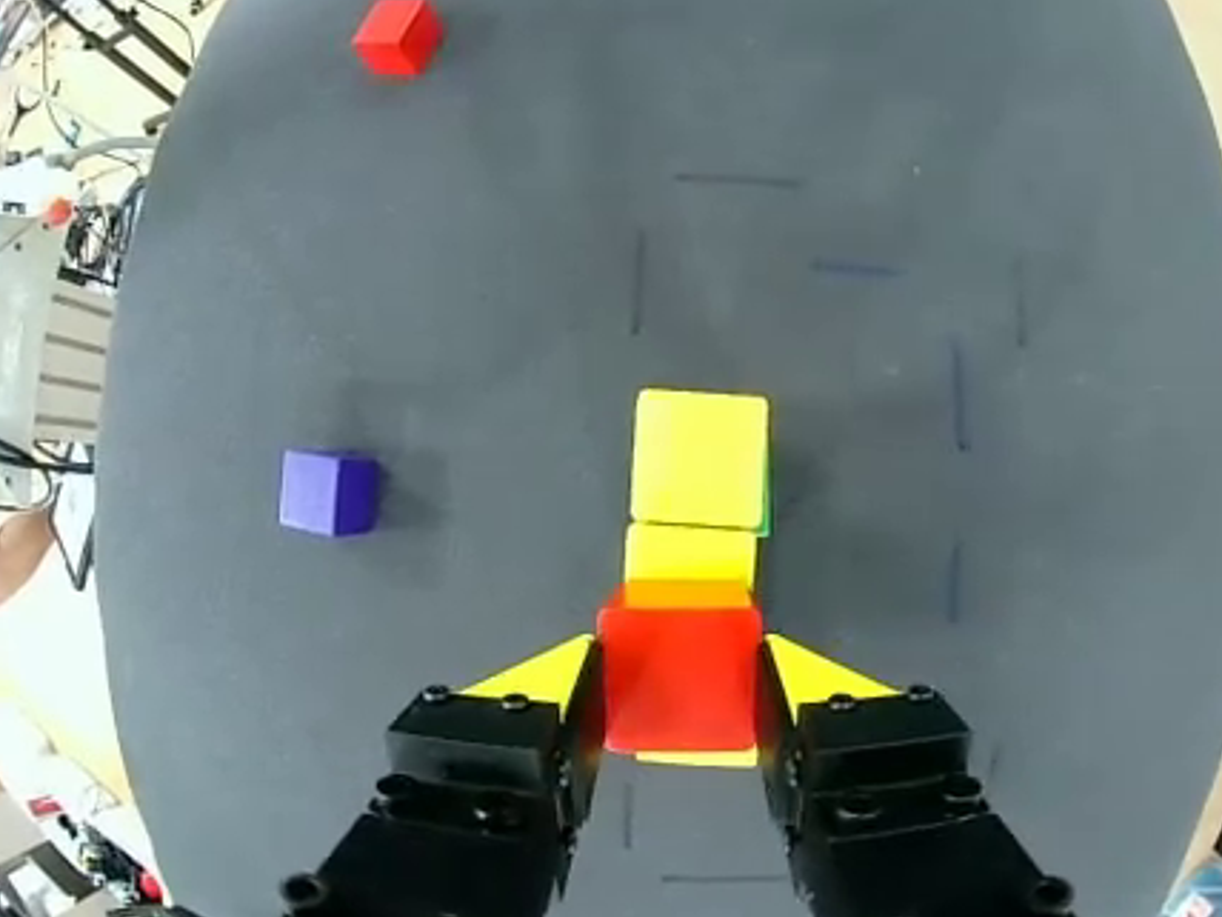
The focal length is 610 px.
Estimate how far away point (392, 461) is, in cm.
22.5
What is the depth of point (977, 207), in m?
0.234
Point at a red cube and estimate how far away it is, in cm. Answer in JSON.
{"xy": [401, 32], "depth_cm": 21.2}
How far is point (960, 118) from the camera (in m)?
0.238
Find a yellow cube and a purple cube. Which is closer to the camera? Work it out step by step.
Yellow cube: at (698, 444), depth: about 13.8 cm
Purple cube: at (329, 489), depth: about 19.4 cm
Compare the depths: 13.8 < 19.4
Answer: yellow cube
